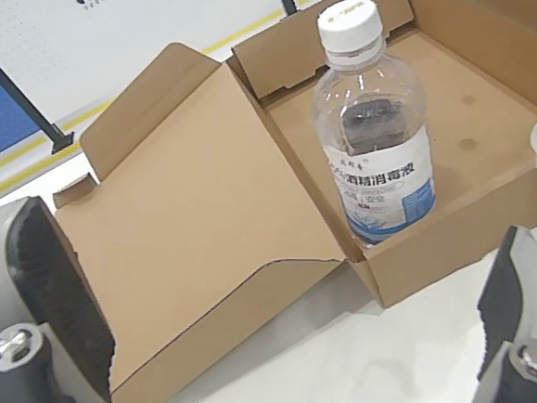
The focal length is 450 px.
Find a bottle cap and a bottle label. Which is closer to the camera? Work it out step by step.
Bottle cap: pixel (350, 26), depth ≈ 21.0 cm
Bottle label: pixel (387, 189), depth ≈ 26.8 cm
Depths: 21.0 < 26.8
Closer to the camera: bottle cap
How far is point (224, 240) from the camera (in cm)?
33.6
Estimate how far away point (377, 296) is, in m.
0.297
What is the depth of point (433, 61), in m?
0.460
